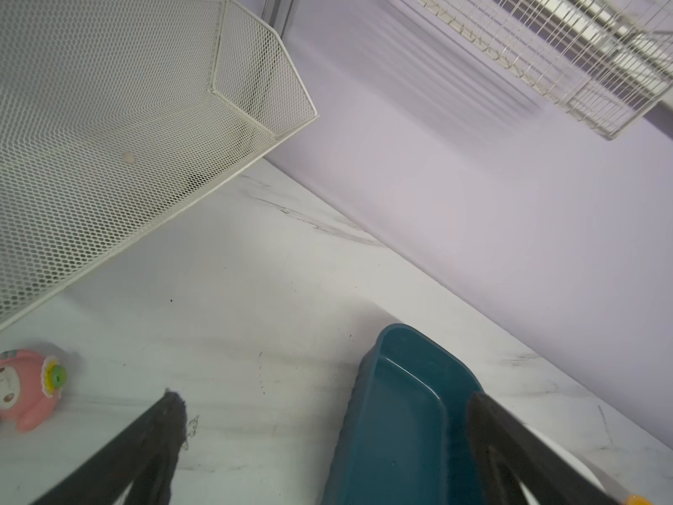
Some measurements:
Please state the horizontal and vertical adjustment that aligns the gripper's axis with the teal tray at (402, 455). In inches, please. Shift it 3.4 in to the right and 10.0 in down.
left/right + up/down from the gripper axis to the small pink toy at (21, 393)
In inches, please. The sideways and vertical offset from the gripper's axis to the small pink toy at (21, 393) is 8.4 in to the left and 3.4 in down.
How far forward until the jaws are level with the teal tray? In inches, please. About 5.1 in.
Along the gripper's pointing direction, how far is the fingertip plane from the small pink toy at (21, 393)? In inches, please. Something like 3.0 in.
